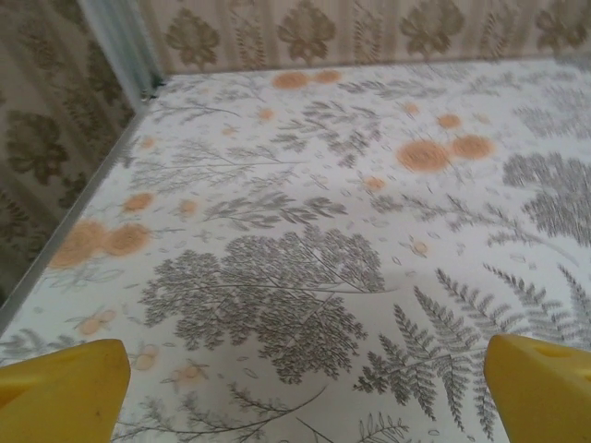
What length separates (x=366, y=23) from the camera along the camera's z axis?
0.408 meters

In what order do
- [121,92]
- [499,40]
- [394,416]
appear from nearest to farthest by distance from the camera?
[394,416]
[499,40]
[121,92]

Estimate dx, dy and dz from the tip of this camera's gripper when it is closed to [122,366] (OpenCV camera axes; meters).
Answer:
(-0.047, 0.003, -0.002)

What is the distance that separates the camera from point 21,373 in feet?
0.238

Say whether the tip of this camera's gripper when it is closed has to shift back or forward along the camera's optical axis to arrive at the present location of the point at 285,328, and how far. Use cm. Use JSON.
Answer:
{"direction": "forward", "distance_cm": 11.8}

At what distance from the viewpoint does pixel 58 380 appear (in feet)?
0.229

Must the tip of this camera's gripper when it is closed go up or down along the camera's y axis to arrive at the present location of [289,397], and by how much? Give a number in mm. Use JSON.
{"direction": "down", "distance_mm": 57}

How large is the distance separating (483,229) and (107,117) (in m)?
0.425

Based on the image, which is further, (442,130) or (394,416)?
(442,130)

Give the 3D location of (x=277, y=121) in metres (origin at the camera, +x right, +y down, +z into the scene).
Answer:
(-0.021, -0.098, 0.349)

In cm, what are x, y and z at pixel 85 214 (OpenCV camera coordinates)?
(-17.5, -0.6, 29.2)

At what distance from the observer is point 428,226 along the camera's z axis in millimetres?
248

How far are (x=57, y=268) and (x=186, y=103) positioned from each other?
8.46 inches

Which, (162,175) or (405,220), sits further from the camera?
(162,175)

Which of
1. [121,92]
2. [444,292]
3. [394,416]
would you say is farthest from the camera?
[121,92]

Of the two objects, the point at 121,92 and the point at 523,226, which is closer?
the point at 523,226

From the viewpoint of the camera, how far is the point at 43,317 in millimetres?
233

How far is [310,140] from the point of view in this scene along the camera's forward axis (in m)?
0.324

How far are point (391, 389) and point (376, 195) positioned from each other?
0.139m

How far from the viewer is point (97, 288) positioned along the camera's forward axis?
0.798 feet

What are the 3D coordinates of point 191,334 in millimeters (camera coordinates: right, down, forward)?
(-64, 67, 215)

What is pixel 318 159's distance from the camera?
0.306 metres

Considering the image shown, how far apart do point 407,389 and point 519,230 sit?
0.440 ft

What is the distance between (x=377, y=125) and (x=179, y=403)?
0.268 metres

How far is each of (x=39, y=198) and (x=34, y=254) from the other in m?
0.053

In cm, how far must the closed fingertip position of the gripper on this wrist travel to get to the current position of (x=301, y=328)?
12.0

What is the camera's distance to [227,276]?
0.239 metres
